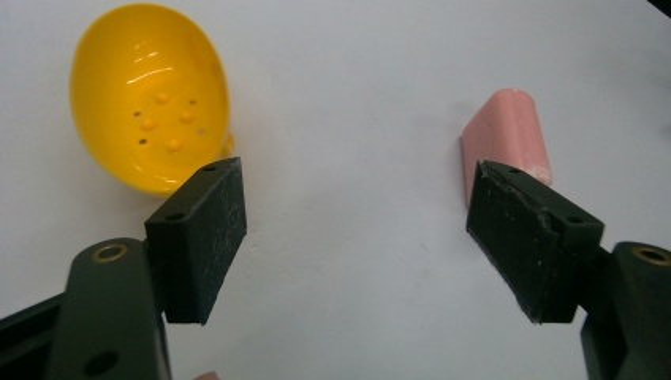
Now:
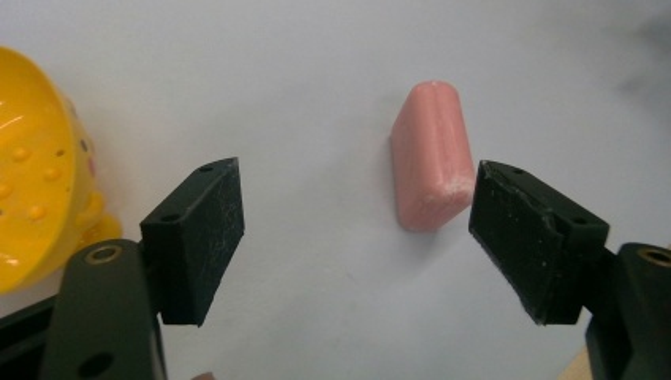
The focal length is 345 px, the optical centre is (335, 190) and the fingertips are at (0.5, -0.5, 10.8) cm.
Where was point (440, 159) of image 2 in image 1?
[521, 150]
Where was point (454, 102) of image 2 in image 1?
[531, 107]
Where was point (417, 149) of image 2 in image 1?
[498, 141]
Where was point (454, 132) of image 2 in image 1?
[532, 130]
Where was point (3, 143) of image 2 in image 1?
[151, 87]
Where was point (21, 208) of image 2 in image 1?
[162, 140]
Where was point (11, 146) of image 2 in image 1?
[156, 90]
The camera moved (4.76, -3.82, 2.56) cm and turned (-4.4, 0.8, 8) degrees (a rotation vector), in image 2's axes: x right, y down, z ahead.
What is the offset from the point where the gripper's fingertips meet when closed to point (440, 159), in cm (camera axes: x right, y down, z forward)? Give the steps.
Same point in image 1: (521, 150)
Lens distortion: small
Without the rotation = (521, 150) rotated by (4.4, -0.8, -8) degrees = (508, 98)
Disparity in x = 508 - 440 = 68 px
Pixels from centre = 508 - 335 = 173 px
Depth = (focal length * move right - pixels from centre * move ahead) / disparity = (345 * 4.76 - 173 * 2.56) / 68 = (1642.2 - 442.88) / 68 = 1199.32 / 68 = 17.6 cm
Right of the camera = (x - centre x) * depth / focal length = (440 - 335) * 17.6 / 345 = 5.4 cm
Down from the camera = (y - centre y) * depth / focal length = (159 - 190) * 17.6 / 345 = -1.6 cm
Offset = (right, down, depth) - fingertips = (5.4, -1.6, 17.6) - (0.5, -0.5, 10.8) = (4.9, -1.1, 6.8) cm
Between the fingers? no
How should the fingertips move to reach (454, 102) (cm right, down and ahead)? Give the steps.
Same point in image 1: (531, 107)
Lens distortion: small
Without the rotation = (531, 107) rotated by (4.4, -0.8, -8) degrees = (514, 52)
Disparity in x = 514 - 454 = 60 px
Pixels from centre = 514 - 335 = 179 px
Depth = (focal length * move right - pixels from centre * move ahead) / disparity = (345 * 4.76 - 179 * 2.56) / 60 = (1642.2 - 458.24) / 60 = 1183.96 / 60 = 19.7 cm
Right of the camera = (x - centre x) * depth / focal length = (454 - 335) * 19.7 / 345 = 6.8 cm
Down from the camera = (y - centre y) * depth / focal length = (102 - 190) * 19.7 / 345 = -5.0 cm
Offset = (right, down, depth) - fingertips = (6.8, -5.0, 19.7) - (0.5, -0.5, 10.8) = (6.3, -4.5, 8.9) cm
Between the fingers? no
